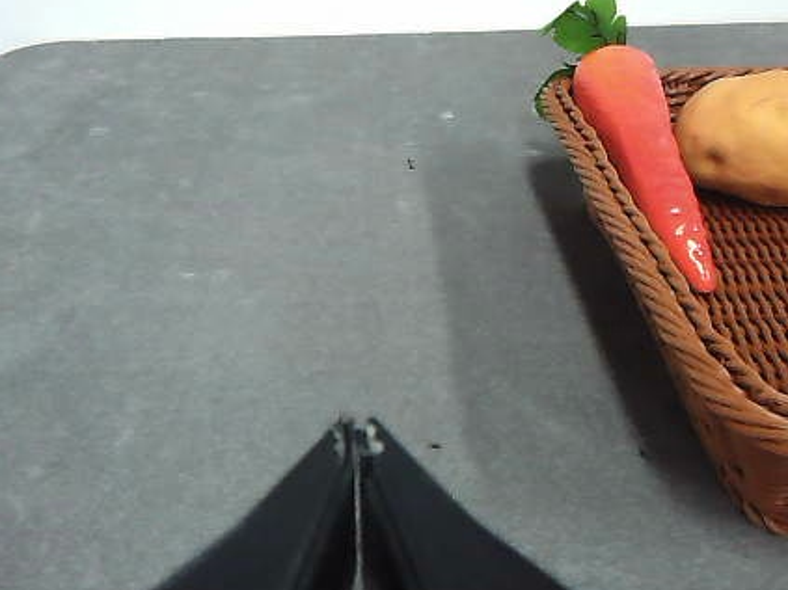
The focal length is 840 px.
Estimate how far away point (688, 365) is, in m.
0.242
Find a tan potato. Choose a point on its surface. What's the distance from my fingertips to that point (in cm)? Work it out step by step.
Where the fingertips would meet: pixel (356, 447), depth ≈ 13.3 cm
Tan potato: pixel (772, 136), depth ≈ 40.0 cm
Ahead = object depth - fingertip depth = 40.0 - 13.3 = 26.7 cm
Right of the fingertips ≈ 19.6 cm
Down from the fingertips ≈ -9.3 cm
Straight-line distance = √(ahead² + right² + down²) = √(26.7² + 19.6² + (-9.3)²) = 34.4 cm
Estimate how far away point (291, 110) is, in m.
0.599
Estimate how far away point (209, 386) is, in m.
0.335
